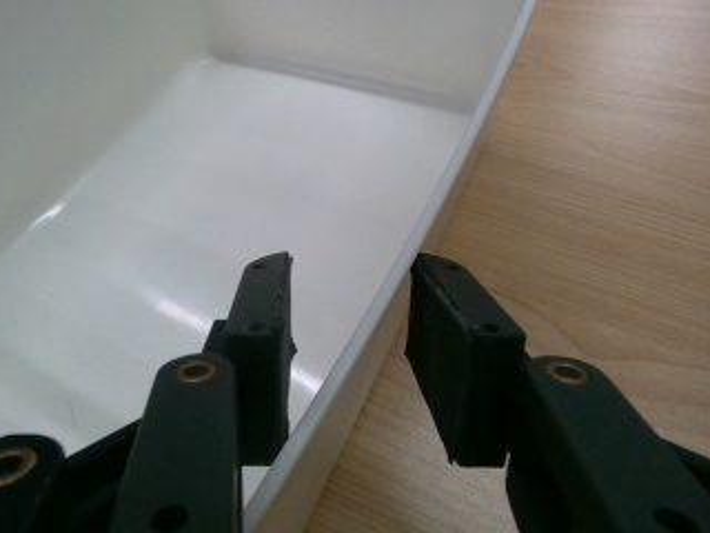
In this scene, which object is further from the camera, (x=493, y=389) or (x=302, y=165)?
(x=302, y=165)

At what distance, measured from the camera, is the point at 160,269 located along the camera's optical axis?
0.204m

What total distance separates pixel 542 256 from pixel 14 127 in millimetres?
234

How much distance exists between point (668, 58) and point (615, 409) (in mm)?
277

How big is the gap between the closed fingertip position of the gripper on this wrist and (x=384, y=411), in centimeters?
6.9

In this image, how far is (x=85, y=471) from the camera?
0.193 ft

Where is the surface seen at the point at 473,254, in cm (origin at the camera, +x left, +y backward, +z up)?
(-4.8, -20.4, 0.5)

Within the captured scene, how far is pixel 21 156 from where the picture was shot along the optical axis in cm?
20.5

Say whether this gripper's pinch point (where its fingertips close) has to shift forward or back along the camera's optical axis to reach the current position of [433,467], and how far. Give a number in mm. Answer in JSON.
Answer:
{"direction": "forward", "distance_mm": 44}

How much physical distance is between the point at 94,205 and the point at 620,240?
0.775ft

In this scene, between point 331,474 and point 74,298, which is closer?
point 331,474

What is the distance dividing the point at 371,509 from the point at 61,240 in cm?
17.9

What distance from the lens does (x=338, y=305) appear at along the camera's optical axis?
19.4 cm

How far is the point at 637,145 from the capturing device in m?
0.236

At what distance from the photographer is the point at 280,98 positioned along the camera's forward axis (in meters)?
0.263

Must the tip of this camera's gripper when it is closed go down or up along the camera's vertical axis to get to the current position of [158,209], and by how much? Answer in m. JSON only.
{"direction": "up", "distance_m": 0.036}

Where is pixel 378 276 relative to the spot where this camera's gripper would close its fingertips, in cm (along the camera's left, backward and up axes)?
(-1.1, -8.8, 0.4)

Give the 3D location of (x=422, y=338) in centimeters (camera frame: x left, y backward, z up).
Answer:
(-1.3, -9.4, -1.4)

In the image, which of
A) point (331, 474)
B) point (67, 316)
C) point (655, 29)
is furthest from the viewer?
point (655, 29)

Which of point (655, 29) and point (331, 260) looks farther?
point (655, 29)

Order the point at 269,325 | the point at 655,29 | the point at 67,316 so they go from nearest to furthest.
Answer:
the point at 269,325 → the point at 67,316 → the point at 655,29

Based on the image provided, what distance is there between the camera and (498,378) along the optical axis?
0.254 ft

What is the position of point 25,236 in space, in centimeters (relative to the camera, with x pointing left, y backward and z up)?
(15.7, -21.4, 1.4)

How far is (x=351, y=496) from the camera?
5.98 inches

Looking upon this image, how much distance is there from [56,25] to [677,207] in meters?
0.281

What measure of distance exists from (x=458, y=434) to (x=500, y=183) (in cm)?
16.8

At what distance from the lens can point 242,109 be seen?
0.260 meters
